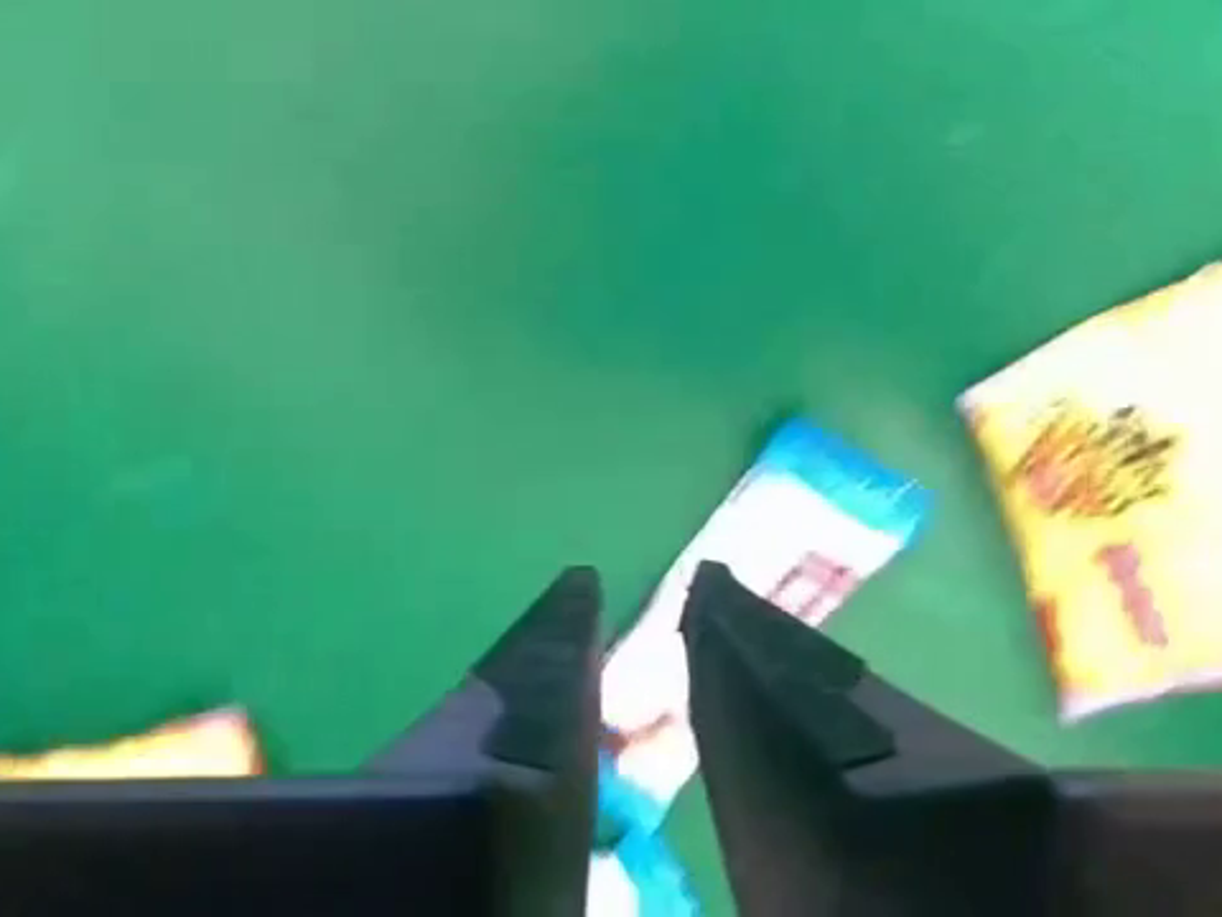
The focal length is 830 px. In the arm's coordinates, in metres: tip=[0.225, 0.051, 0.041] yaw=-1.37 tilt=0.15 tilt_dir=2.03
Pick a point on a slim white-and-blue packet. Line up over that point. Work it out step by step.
Slim white-and-blue packet: pixel (777, 574)
Going straight down, the gripper lands at: (665, 464)
Gap right in the picture ≈ 0.021 m
Gap up in the picture ≈ -0.018 m
Picture right, in the arm's axes = (cos(yaw), sin(yaw)) = (cos(-1.37), sin(-1.37)) = (0.199, -0.980)
Picture up, in the arm's axes = (-sin(yaw), cos(yaw)) = (0.980, 0.199)
Move = gap right · picture right + gap up · picture up = 0.021 · (0.199, -0.980) + (-0.018) · (0.980, 0.199) = (-0.013, -0.024) m
New position = tip + move = (0.225, 0.051) + (-0.013, -0.024) = (0.212, 0.027) m
Length of the move = √((-0.013)² + (-0.024)²) = 0.027 m
Already lined up (within 0.02 m)? 0.027 ≥ 0.02, so no
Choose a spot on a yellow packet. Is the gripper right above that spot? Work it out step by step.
Yellow packet: pixel (1169, 485)
Going straight down, the gripper lands at: (665, 464)
Gap right in the picture ≈ 0.084 m
Gap up in the picture ≈ 0.002 m
Picture right, in the arm's axes = (cos(yaw), sin(yaw)) = (cos(-1.37), sin(-1.37)) = (0.199, -0.980)
Picture up, in the arm's axes = (-sin(yaw), cos(yaw)) = (0.980, 0.199)
Move = gap right · picture right + gap up · picture up = 0.084 · (0.199, -0.980) + 0.002 · (0.980, 0.199) = (0.019, -0.082) m
New position = tip + move = (0.225, 0.051) + (0.019, -0.082) = (0.244, -0.031) m
Length of the move = √(0.019² + (-0.082)²) = 0.084 m
Lined up (within 0.02 m)? 0.084 ≥ 0.02, so no
